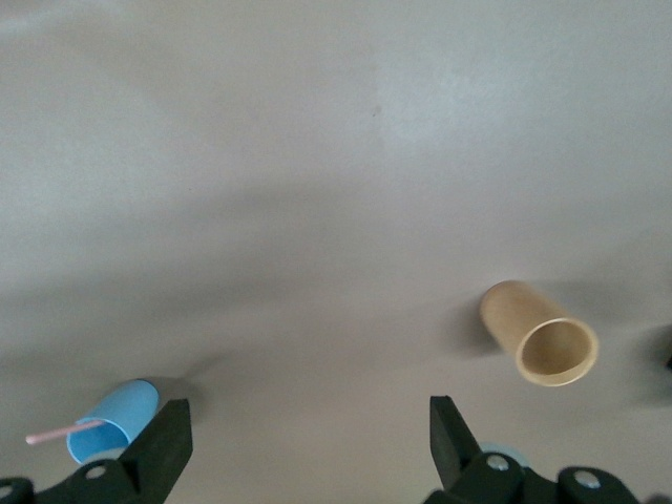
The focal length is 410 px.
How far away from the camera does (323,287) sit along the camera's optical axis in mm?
539

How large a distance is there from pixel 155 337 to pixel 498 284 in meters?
0.47

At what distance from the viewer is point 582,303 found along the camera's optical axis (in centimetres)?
53.9

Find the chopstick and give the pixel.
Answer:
(53,433)

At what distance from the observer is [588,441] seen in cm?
59.4

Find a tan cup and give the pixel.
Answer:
[541,336]

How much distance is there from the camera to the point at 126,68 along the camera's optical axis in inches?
18.65

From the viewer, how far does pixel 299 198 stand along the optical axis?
1.673 feet

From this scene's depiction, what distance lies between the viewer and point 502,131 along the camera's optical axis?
19.07 inches

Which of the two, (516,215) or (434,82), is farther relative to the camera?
(516,215)

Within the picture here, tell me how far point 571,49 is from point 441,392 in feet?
1.51

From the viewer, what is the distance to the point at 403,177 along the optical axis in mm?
501

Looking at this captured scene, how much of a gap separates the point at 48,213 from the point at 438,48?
524 millimetres

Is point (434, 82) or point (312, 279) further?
point (312, 279)

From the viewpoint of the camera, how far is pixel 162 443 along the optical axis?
0.407 feet

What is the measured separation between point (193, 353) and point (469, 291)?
1.275 ft

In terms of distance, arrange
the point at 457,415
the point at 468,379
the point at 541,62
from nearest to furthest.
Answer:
the point at 457,415 → the point at 541,62 → the point at 468,379

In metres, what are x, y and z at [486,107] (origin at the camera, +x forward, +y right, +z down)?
(0.477, 0.175, -0.173)

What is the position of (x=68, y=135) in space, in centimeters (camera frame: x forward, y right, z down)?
(49.4, -33.1, -14.5)

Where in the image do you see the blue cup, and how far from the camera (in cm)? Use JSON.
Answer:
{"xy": [111, 419], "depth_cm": 47.8}
